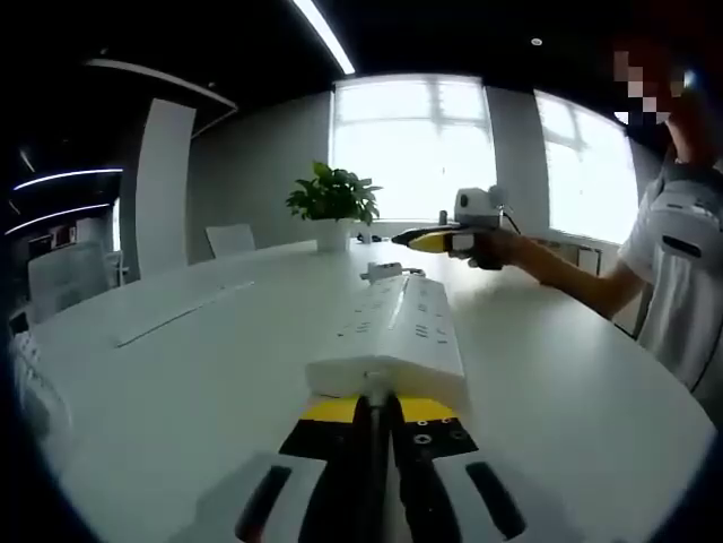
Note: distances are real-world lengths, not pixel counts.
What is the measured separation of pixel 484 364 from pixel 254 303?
0.278m

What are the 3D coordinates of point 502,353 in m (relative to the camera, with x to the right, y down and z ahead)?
(0.107, 0.056, 0.168)

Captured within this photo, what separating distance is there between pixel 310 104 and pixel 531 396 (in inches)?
125.29

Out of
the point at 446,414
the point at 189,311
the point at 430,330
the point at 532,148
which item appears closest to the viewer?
the point at 446,414

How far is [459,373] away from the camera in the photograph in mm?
110

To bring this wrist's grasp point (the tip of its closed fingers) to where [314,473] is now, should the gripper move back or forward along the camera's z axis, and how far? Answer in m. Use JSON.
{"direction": "back", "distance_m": 0.070}

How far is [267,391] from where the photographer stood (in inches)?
5.07

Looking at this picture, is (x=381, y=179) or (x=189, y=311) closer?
(x=189, y=311)

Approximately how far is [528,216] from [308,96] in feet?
9.688

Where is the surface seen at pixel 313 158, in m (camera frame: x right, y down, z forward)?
(-0.643, -1.406, 2.382)

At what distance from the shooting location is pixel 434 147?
2.254 metres

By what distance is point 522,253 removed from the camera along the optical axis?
1.197 feet

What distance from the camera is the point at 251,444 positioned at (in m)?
0.087

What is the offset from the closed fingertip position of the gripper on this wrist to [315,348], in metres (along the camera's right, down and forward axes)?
(-0.042, 0.002, 0.063)

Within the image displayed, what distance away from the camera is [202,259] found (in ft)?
9.008

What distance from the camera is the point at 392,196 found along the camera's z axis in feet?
8.129

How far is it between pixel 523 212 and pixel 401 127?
1.664 m

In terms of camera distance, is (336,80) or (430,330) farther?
(336,80)

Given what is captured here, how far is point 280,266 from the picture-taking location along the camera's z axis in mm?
592

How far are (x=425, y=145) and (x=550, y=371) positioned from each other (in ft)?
8.851

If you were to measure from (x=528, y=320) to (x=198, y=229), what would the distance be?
3634 mm

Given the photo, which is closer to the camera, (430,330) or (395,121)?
(430,330)

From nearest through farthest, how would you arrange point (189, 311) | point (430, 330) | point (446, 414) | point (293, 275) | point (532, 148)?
point (446, 414) → point (430, 330) → point (189, 311) → point (293, 275) → point (532, 148)

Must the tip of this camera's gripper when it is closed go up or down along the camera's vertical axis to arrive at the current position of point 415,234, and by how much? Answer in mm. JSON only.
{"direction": "up", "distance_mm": 126}

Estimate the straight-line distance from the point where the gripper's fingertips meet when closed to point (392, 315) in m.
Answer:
0.050

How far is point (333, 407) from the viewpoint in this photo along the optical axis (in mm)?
94

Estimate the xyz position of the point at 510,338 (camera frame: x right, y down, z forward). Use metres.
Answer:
(0.129, 0.050, 0.192)
